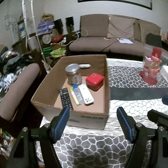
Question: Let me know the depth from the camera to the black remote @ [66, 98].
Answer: 14.6 inches

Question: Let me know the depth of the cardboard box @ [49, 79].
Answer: 13.2 inches

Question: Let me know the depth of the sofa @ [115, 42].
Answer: 39.9 inches

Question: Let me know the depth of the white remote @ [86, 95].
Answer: 14.1 inches

